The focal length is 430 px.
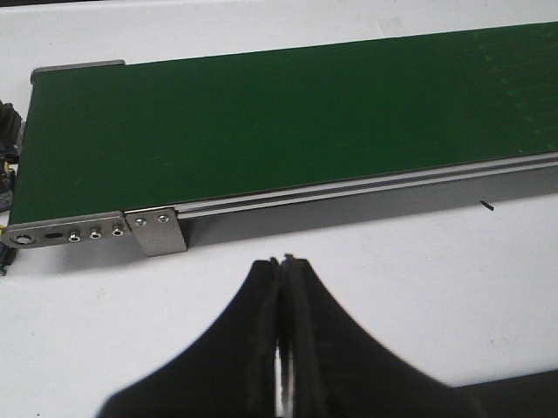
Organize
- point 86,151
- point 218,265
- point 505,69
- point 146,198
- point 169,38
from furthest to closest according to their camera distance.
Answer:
point 169,38 > point 505,69 > point 218,265 > point 86,151 > point 146,198

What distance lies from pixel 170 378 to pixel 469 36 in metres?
0.439

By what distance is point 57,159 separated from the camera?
0.321 metres

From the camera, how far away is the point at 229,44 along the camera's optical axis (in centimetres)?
50.3

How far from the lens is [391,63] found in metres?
0.389

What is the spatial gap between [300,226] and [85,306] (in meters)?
0.183

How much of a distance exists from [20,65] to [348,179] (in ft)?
1.274

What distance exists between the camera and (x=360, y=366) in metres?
0.068

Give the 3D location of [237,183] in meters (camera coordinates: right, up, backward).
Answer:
(-0.031, 0.005, -0.314)

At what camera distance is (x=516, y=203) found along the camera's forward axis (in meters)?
0.397

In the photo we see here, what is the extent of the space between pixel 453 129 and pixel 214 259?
0.733 ft

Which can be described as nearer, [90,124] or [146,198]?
[146,198]

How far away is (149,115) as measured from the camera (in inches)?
13.67

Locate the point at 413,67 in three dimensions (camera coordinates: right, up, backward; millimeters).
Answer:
(121, 110, -387)

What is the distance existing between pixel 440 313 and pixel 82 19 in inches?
19.83

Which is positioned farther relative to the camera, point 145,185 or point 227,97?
point 227,97

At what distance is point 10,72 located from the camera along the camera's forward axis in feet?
1.522

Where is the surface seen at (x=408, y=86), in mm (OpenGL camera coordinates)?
(112, 90, -373)

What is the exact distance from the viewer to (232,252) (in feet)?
1.186

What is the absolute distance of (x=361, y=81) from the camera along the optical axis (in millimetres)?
376

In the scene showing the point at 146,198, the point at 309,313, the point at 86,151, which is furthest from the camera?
the point at 86,151

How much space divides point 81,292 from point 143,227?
0.265ft
